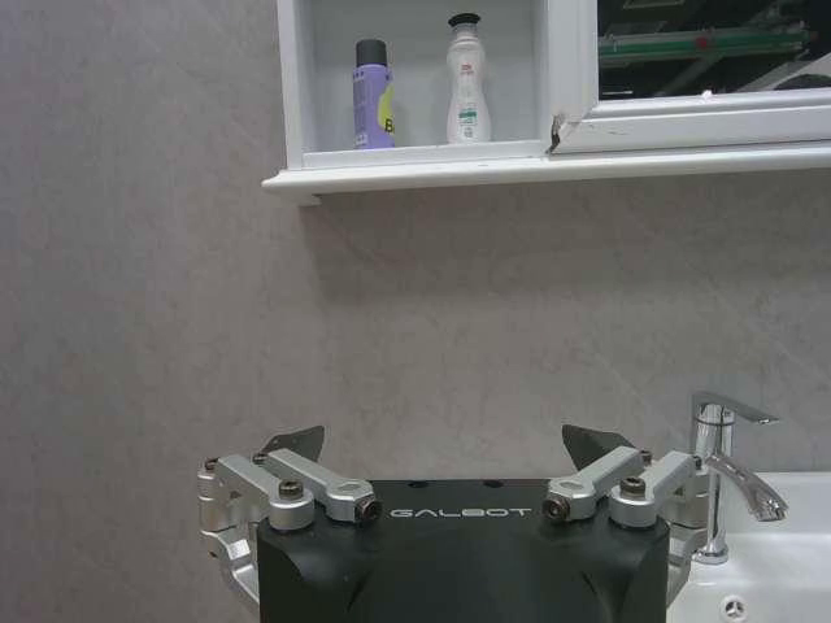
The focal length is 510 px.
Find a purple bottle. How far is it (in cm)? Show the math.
Location: (373, 77)
Edges: (370, 39), (375, 148)
Span in the image = sqrt((375 - 370)**2 + (148 - 39)**2) = 109 px
Actual span ~ 12.0 cm
Depth = focal length * actual span / span in the image = 510 * 12.0 / 109 = 56.1 cm
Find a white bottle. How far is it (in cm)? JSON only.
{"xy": [469, 120], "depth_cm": 56.2}
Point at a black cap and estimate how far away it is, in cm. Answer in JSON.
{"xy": [370, 51], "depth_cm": 55.3}
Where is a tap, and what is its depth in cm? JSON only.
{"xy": [717, 412], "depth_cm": 54.1}
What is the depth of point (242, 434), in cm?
69.1
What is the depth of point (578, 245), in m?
0.623
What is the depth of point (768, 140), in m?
0.503
